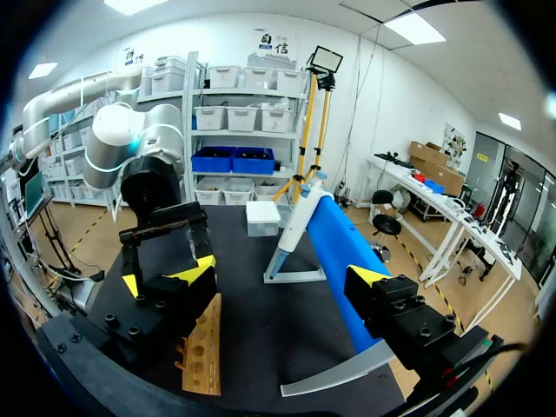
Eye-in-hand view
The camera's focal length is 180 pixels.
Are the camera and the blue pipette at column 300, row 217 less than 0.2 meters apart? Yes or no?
No.

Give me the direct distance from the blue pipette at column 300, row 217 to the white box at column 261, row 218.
0.31 meters.

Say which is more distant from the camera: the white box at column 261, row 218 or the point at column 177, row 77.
The point at column 177, row 77.

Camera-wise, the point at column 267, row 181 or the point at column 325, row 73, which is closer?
The point at column 325, row 73.

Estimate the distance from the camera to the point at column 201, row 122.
1.51 meters.

